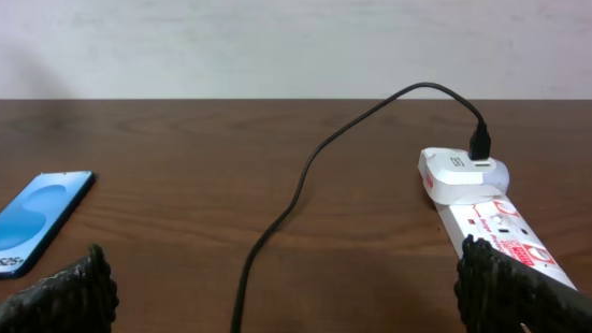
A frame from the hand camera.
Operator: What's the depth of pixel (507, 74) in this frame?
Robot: About 577mm
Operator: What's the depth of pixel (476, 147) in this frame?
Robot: About 329mm
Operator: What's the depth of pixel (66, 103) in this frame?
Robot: About 630mm
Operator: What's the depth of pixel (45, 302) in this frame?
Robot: About 70mm
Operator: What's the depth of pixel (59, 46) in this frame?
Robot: About 584mm
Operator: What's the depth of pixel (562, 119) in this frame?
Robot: About 527mm
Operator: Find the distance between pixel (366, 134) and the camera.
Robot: About 502mm
